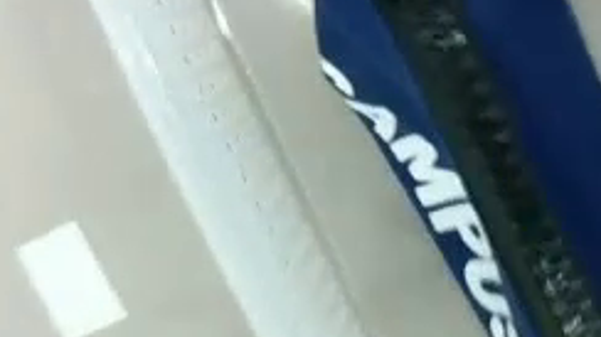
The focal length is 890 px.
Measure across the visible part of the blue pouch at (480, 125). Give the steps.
Physical size ≈ 8.5 cm
Edges: (390, 164), (596, 77)
Apparent size = √((596 − 390)² + (164 − 77)²) = 224 px
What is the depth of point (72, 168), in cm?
37.6
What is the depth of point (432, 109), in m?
0.278
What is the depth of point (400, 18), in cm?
26.7
